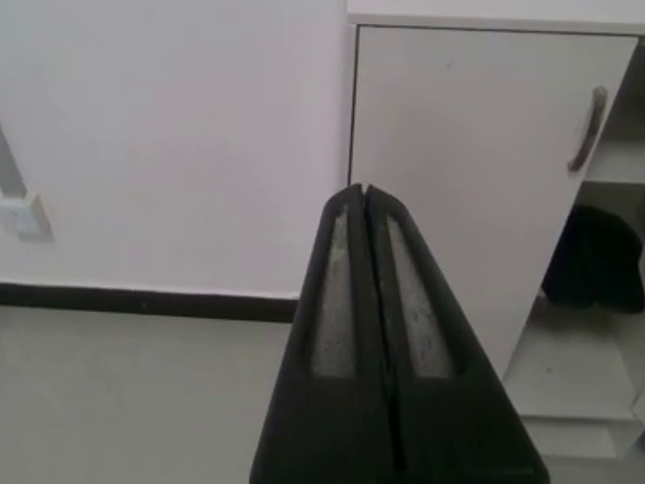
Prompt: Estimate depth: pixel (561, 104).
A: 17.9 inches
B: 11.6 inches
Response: A

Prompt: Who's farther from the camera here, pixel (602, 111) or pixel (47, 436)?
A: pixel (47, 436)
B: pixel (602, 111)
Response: A

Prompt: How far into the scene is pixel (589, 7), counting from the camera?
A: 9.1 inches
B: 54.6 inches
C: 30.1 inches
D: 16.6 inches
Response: D

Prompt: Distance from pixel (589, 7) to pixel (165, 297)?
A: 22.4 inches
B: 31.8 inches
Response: B

